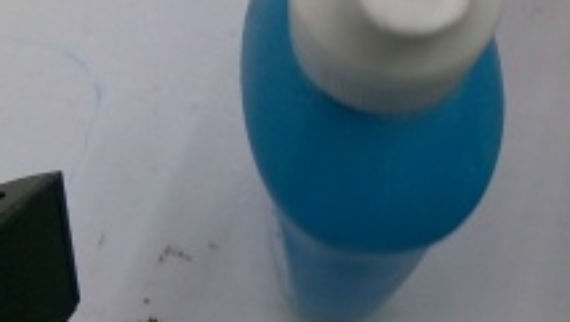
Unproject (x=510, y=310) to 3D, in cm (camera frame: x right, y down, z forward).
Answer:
(10.0, 6.6, 25.2)

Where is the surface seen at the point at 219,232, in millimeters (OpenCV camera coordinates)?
(-30, 33, 266)

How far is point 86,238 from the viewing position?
26.6cm

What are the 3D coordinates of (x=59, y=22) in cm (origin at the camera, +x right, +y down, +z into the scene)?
(-11.7, -7.2, 30.6)

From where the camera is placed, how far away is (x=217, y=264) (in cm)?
26.1

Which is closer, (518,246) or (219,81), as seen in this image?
(518,246)

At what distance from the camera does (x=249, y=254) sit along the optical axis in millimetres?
263

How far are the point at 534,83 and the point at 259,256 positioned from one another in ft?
0.531

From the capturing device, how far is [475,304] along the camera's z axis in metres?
0.253

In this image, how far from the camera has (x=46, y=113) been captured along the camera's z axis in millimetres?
288

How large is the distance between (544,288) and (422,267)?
0.055 meters

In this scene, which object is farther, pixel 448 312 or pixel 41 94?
pixel 41 94

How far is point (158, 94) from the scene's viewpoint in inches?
11.45

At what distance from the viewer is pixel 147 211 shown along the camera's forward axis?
0.271 m

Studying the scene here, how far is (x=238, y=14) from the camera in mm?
305

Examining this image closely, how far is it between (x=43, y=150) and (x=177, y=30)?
0.294ft

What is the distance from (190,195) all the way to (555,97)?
18.6cm

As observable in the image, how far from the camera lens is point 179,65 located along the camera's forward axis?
296mm

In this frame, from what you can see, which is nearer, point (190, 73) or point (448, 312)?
point (448, 312)

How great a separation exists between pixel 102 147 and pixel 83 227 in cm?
4.0

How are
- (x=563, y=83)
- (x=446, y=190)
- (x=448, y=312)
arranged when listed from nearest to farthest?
(x=446, y=190) < (x=448, y=312) < (x=563, y=83)

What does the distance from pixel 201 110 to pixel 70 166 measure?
0.068 m

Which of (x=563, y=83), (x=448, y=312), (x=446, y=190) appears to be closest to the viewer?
(x=446, y=190)
